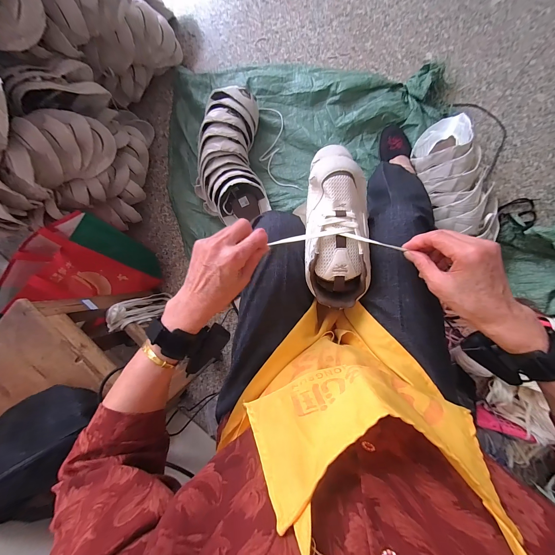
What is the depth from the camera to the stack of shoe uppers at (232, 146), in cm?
78.1
